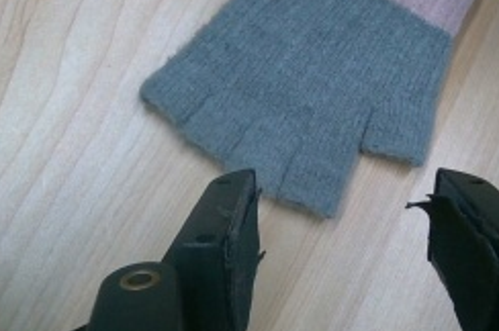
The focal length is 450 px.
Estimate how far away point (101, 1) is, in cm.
18.9
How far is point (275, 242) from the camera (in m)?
0.181
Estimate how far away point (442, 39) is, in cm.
21.3
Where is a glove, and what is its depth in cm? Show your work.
Pixel: (299, 84)
Opposite edges: (204, 28), (437, 104)
Apparent size = √((437 − 204)² + (104 − 28)²) = 245 px
Actual size ≈ 11.0 cm
Distance = focal length × actual size ÷ apparent size = 450 × 11.0 ÷ 245 = 20.2 cm
